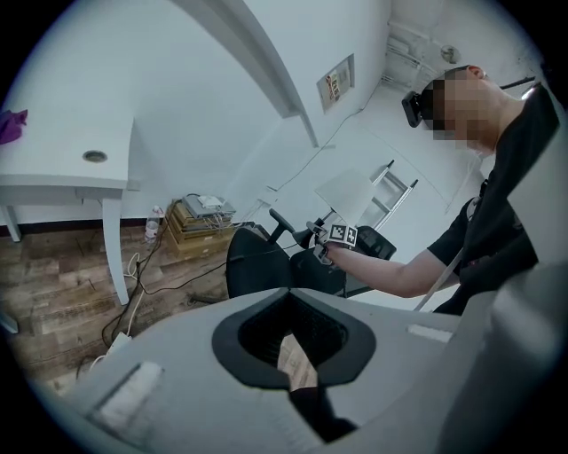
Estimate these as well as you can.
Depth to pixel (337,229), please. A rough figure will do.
About 0.43 m from the camera.

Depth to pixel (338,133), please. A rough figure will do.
About 1.46 m from the camera.

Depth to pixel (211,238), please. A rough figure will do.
About 1.05 m from the camera.

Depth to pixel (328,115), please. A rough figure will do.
About 1.14 m from the camera.

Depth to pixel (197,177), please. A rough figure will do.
About 0.88 m from the camera.

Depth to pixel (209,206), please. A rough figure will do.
About 0.92 m from the camera.

